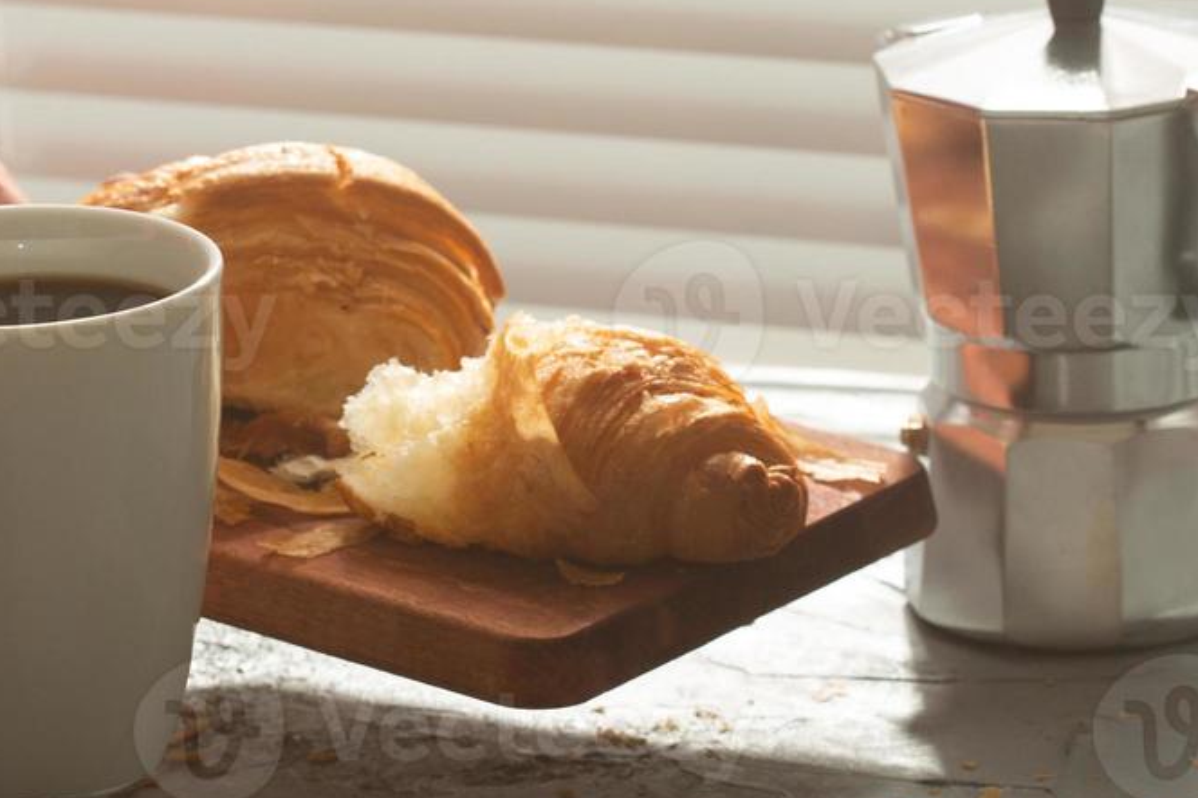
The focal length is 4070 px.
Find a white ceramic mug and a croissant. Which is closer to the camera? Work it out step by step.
White ceramic mug: at (11, 493), depth ≈ 77.8 cm
Croissant: at (578, 450), depth ≈ 86.4 cm
Compare the depths: 77.8 < 86.4
Answer: white ceramic mug
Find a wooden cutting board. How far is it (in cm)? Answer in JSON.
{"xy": [538, 607], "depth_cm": 85.1}
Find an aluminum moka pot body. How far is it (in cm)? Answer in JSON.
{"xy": [1106, 307], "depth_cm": 89.3}
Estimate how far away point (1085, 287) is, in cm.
89.1
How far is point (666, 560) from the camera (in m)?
0.87
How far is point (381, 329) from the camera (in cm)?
95.0
